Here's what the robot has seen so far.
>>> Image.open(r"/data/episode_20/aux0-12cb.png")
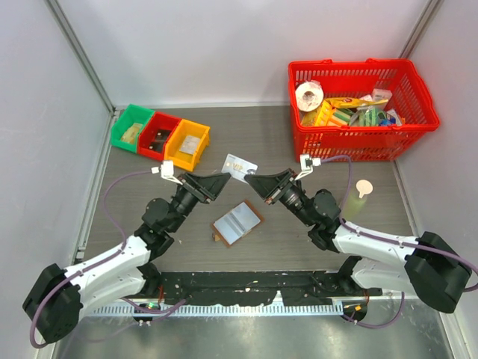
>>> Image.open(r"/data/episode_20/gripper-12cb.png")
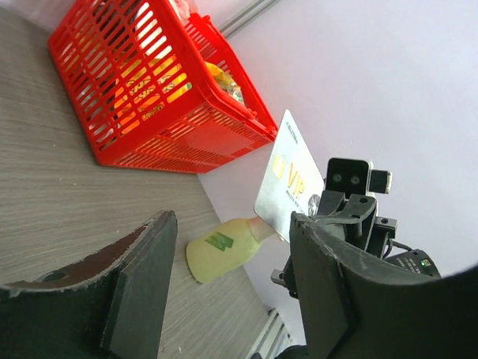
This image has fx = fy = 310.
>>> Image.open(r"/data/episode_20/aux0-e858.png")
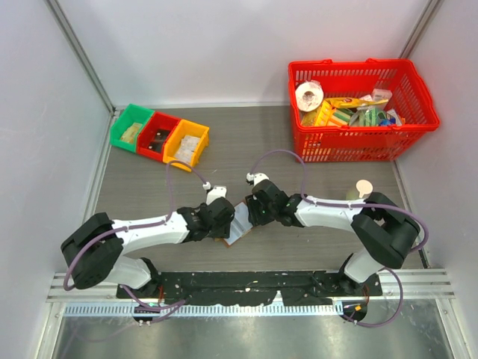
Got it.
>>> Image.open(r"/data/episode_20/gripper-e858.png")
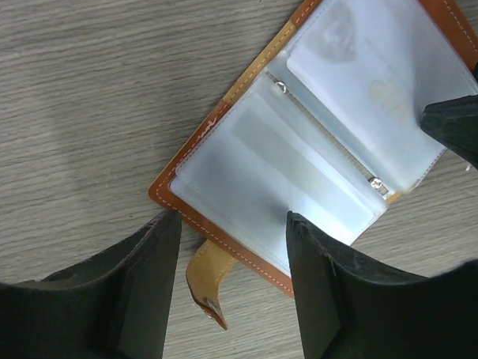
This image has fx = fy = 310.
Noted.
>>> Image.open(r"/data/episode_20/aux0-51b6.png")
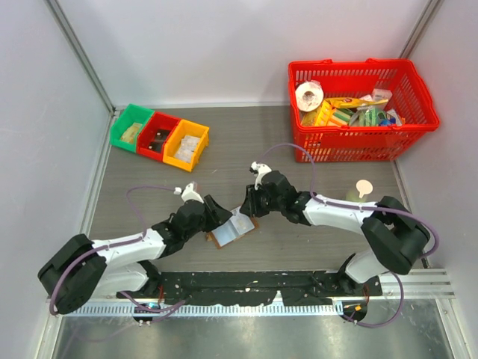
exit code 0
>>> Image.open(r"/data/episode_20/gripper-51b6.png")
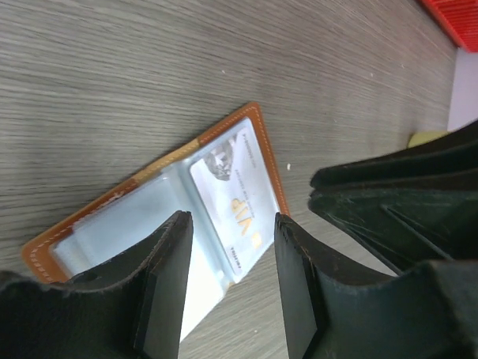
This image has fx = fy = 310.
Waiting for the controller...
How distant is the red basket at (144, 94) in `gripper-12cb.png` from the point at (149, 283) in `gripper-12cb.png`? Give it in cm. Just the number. 41.3
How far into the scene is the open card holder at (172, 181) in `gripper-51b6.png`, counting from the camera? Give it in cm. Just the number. 16.7
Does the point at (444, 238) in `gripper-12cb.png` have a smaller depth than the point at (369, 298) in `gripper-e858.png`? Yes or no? No.
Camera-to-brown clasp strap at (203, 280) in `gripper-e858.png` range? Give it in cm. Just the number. 15.0
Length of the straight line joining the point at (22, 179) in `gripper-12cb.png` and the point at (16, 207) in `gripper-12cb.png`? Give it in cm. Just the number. 4.3
